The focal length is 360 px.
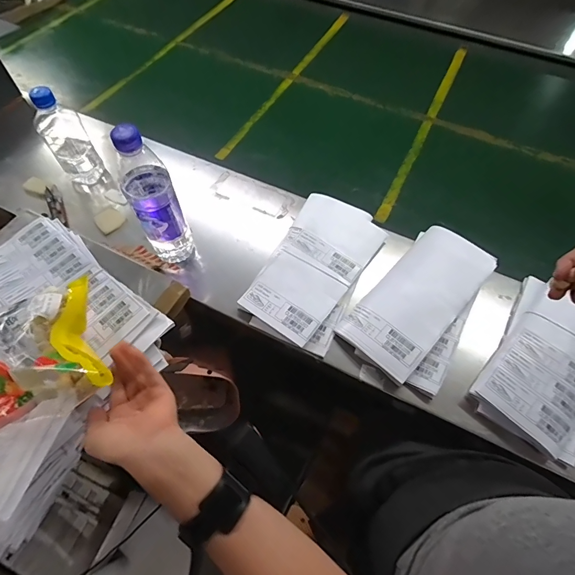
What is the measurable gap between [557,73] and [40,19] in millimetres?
1434

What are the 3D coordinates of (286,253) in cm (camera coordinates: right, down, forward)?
(-0.2, -5.5, 58.2)

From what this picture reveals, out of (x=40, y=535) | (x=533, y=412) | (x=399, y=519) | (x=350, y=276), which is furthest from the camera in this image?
(x=40, y=535)

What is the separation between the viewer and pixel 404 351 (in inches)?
19.50

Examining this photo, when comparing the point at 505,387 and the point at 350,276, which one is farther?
the point at 350,276

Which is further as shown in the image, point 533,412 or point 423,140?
point 423,140

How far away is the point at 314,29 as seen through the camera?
112.6 centimetres

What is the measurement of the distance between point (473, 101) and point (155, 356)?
1.367 m

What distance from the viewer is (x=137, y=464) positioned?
322 millimetres

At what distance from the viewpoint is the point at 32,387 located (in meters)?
0.346

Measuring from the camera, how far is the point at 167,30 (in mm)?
1412

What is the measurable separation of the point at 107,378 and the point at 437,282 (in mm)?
458

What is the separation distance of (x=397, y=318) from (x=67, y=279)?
0.465 meters

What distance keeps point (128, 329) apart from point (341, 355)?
0.939 feet

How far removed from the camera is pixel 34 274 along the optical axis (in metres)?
0.504

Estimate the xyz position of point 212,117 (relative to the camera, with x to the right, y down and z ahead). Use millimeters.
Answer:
(-209, -473, 1011)

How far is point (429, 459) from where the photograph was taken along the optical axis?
18.20 inches

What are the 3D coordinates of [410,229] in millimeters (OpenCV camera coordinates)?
(220, -103, 647)

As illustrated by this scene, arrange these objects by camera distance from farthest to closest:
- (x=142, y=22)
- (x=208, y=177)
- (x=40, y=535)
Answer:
(x=142, y=22), (x=40, y=535), (x=208, y=177)

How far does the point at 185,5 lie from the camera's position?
132.5 cm

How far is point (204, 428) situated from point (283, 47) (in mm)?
1188

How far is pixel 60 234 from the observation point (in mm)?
542

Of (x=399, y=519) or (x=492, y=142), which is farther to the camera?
(x=492, y=142)
